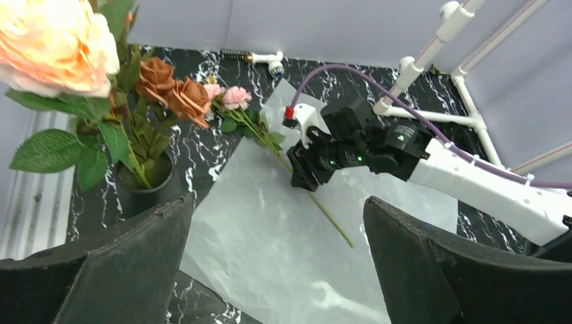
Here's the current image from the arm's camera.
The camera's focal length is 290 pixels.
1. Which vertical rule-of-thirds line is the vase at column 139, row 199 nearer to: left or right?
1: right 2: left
2
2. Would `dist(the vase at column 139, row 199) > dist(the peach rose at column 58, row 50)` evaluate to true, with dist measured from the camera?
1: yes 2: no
1
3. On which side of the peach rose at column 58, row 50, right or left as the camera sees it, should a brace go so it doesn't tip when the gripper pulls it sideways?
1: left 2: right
2
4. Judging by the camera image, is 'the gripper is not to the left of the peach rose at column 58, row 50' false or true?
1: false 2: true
2
